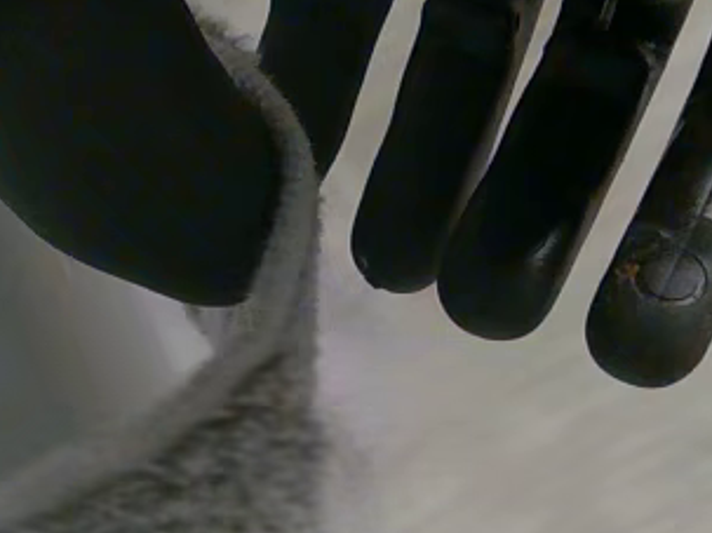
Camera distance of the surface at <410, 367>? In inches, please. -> 23.3 inches
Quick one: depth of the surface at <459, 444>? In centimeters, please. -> 57.5 centimeters
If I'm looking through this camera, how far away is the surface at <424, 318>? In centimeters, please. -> 59.4 centimeters
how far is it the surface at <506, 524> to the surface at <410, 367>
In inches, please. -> 4.6 inches
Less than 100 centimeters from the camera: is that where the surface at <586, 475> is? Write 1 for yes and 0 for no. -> 1
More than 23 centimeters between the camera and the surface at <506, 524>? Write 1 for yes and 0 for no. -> 1
